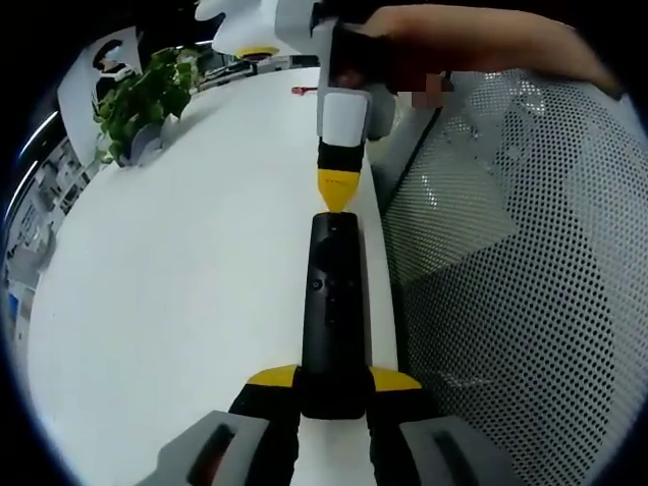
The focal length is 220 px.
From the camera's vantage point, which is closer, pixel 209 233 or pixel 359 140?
pixel 359 140

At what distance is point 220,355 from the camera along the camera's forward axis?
0.417 feet

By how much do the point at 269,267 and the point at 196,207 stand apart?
13.9 centimetres

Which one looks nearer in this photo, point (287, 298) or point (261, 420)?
point (261, 420)

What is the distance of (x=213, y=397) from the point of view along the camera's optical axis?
10.7 centimetres

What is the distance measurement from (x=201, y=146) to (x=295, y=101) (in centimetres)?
25.7

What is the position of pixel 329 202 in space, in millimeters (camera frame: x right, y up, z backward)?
(4, 29, -150)

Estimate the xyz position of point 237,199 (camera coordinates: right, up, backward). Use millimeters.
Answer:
(-96, 50, -224)

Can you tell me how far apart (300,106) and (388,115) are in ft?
1.314

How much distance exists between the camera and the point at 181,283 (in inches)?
6.45

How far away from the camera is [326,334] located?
111 millimetres

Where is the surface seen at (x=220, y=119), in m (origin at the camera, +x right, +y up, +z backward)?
(-0.260, 0.312, -0.430)

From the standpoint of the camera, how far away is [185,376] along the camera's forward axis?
0.115 m

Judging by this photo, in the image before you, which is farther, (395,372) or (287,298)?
(287,298)

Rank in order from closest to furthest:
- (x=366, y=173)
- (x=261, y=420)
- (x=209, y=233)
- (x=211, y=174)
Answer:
(x=261, y=420), (x=209, y=233), (x=366, y=173), (x=211, y=174)

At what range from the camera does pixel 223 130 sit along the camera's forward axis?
0.372 metres

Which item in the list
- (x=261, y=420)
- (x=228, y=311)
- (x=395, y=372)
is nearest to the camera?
(x=261, y=420)

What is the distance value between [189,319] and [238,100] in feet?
2.227

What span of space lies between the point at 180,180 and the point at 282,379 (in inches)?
12.57

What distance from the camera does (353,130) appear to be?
99 mm

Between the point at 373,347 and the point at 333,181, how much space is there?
10.9 centimetres

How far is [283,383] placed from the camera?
0.077 meters

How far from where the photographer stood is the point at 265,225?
196 millimetres
